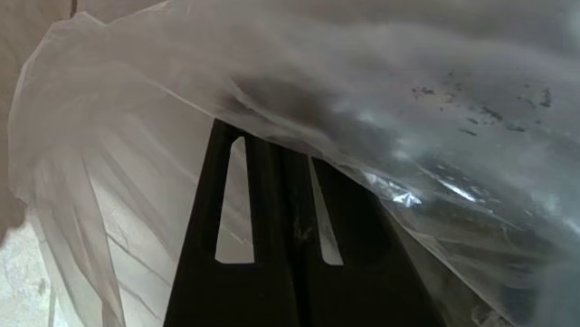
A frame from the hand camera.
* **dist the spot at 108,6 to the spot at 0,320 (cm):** 21
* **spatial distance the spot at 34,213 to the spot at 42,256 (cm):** 3
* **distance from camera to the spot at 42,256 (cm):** 36
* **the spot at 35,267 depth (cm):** 36
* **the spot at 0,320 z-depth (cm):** 37
